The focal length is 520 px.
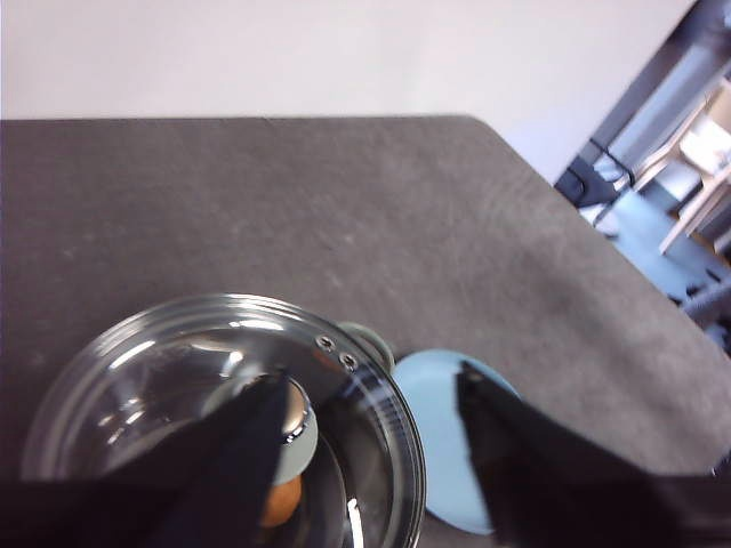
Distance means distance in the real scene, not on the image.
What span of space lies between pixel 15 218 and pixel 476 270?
0.583 m

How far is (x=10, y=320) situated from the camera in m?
0.464

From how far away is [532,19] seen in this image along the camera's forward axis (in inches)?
41.01

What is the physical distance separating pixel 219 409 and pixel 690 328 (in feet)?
3.216

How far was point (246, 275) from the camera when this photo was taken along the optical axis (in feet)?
1.982

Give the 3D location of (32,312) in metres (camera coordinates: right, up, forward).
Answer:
(-0.312, -0.034, 0.477)

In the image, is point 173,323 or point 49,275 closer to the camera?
point 173,323

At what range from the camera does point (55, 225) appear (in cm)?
54.9

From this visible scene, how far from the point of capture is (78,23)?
1.971 ft

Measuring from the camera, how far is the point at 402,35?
2.922ft

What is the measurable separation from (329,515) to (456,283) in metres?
0.405

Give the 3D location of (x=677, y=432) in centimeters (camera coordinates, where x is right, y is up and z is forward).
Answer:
(41.2, -21.4, 70.7)

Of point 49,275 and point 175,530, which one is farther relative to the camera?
point 49,275

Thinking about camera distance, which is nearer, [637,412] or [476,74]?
[637,412]

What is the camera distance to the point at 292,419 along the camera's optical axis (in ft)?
0.958

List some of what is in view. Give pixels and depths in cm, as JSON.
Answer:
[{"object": "lid", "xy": [173, 378], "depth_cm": 38.4}, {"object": "plate", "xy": [440, 446], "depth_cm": 54.3}]

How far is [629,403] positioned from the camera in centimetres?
70.9

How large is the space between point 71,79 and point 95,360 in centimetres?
46.7
